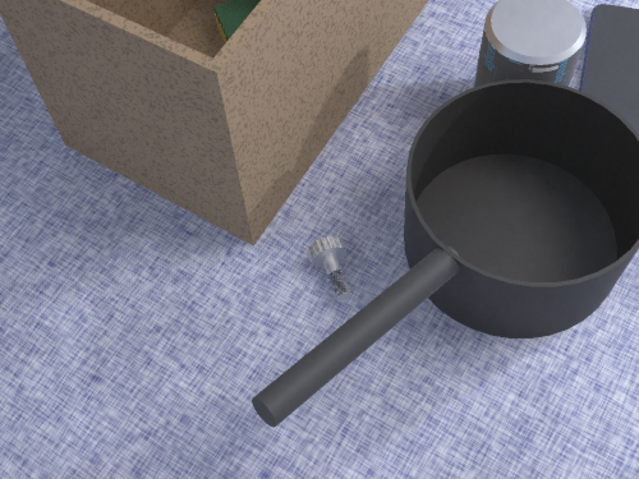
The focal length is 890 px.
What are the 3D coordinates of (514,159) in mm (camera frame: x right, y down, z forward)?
(160, -66, 744)

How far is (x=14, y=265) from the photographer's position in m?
0.718

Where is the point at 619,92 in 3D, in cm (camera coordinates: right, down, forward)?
(25.2, -12.4, 76.7)

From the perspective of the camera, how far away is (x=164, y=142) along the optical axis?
65.0 centimetres

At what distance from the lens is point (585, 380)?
657mm

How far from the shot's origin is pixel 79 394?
66.4 centimetres

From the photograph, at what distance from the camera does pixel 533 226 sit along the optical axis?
2.341ft

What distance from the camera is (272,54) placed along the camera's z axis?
22.97 inches

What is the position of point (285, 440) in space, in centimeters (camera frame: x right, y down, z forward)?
(-2.5, 14.4, 64.3)

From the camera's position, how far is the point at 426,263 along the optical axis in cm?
59.8

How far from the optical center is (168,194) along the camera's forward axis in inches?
28.82

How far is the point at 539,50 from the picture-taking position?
0.663 meters
